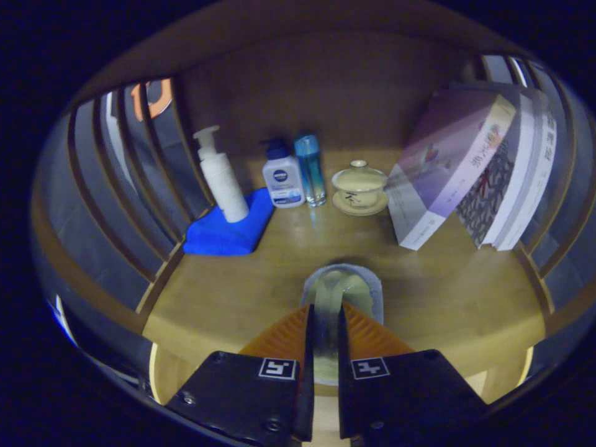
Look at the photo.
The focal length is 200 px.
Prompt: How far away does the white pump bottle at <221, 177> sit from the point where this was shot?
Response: Depth: 0.29 metres.

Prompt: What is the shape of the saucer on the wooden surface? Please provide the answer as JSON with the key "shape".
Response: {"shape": "round"}

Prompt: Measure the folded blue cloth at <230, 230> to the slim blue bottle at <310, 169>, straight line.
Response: Somewhere around 0.16 metres.

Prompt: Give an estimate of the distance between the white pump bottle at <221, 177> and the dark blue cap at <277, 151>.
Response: I get 0.10 metres.

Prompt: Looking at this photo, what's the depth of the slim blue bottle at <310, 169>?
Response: Depth: 0.29 metres.

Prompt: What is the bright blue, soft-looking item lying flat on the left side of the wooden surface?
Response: A folded cloth

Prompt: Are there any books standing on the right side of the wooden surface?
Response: Yes, there are.

